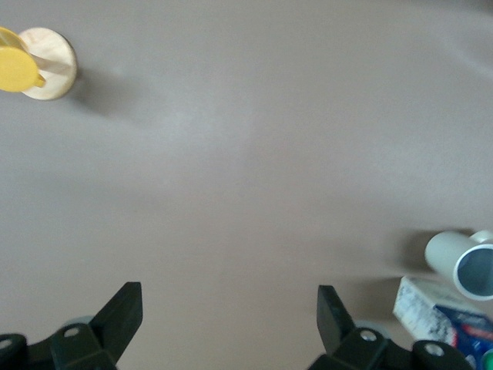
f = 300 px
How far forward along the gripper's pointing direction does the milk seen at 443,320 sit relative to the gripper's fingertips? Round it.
0.25 m
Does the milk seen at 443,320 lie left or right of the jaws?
Right
